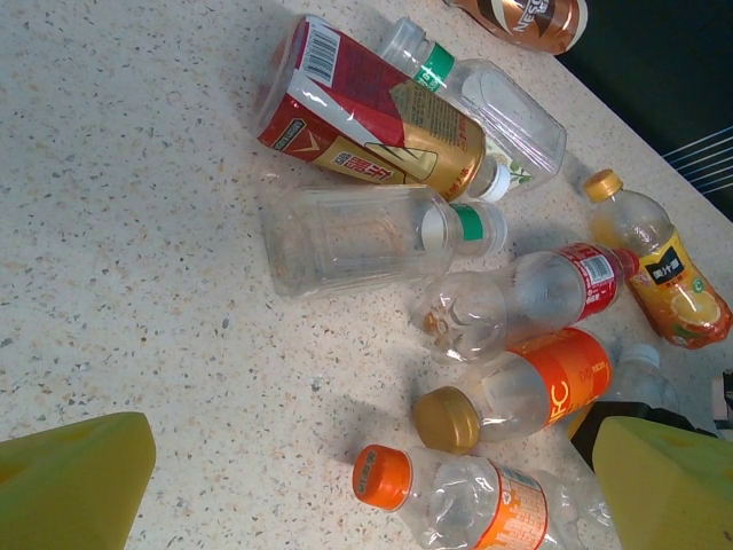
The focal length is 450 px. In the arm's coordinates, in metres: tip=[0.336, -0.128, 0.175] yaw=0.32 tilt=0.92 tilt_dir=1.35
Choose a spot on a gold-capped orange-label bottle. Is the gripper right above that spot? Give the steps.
Gold-capped orange-label bottle: pixel (521, 395)
Where the gripper would land: (194, 415)
Offset right in the image: about 0.183 m
Offset up in the image: about 0.011 m
Image right, in the arm's axes = (cos(yaw), sin(yaw)) = (cos(0.32), sin(0.32)) = (0.949, 0.315)
Image up, in the arm's axes = (-sin(yaw), cos(yaw)) = (-0.315, 0.949)
Move = offset right * image right + offset up * image up = 0.183 * (0.949, 0.315) + 0.011 * (-0.315, 0.949) = (0.170, 0.068) m
Goal = tip + move = (0.336, -0.128) + (0.170, 0.068) = (0.506, -0.060) m
Length of the move = sqrt(0.170^2 + 0.068^2) = 0.183 m
Lined up (within 0.02 m)? 0.183 >= 0.02, so no
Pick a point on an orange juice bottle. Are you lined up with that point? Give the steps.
Orange juice bottle: pixel (670, 276)
Where the gripper would land: (194, 415)
Offset right in the image: about 0.409 m
Offset up in the image: about 0.124 m
Image right, in the arm's axes = (cos(yaw), sin(yaw)) = (cos(0.32), sin(0.32)) = (0.949, 0.315)
Image up, in the arm's axes = (-sin(yaw), cos(yaw)) = (-0.315, 0.949)
Move = offset right * image right + offset up * image up = 0.409 * (0.949, 0.315) + 0.124 * (-0.315, 0.949) = (0.349, 0.247) m
Goal = tip + move = (0.336, -0.128) + (0.349, 0.247) = (0.685, 0.119) m
Length of the move = sqrt(0.349^2 + 0.247^2) = 0.428 m
Lined up (within 0.02 m)? 0.428 >= 0.02, so no
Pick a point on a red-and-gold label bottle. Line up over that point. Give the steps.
Red-and-gold label bottle: pixel (367, 131)
Where the gripper would land: (194, 415)
Offset right in the image: about 0.063 m
Offset up in the image: about 0.154 m
Image right, in the arm's axes = (cos(yaw), sin(yaw)) = (cos(0.32), sin(0.32)) = (0.949, 0.315)
Image up, in the arm's axes = (-sin(yaw), cos(yaw)) = (-0.315, 0.949)
Move = offset right * image right + offset up * image up = 0.063 * (0.949, 0.315) + 0.154 * (-0.315, 0.949) = (0.011, 0.166) m
Goal = tip + move = (0.336, -0.128) + (0.011, 0.166) = (0.347, 0.038) m
Length of the move = sqrt(0.011^2 + 0.166^2) = 0.166 m
Lined up before moving (within 0.02 m)? 0.166 >= 0.02, so no
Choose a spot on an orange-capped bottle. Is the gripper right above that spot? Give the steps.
Orange-capped bottle: pixel (458, 502)
Where the gripper would land: (194, 415)
Offset right in the image: about 0.130 m
Offset up in the image: about -0.045 m
Image right, in the arm's axes = (cos(yaw), sin(yaw)) = (cos(0.32), sin(0.32)) = (0.949, 0.315)
Image up, in the arm's axes = (-sin(yaw), cos(yaw)) = (-0.315, 0.949)
Move = offset right * image right + offset up * image up = 0.130 * (0.949, 0.315) + (-0.045) * (-0.315, 0.949) = (0.138, -0.002) m
Goal = tip + move = (0.336, -0.128) + (0.138, -0.002) = (0.474, -0.130) m
Length of the move = sqrt(0.138^2 + (-0.002)^2) = 0.138 m
Lined up (within 0.02 m)? 0.138 >= 0.02, so no
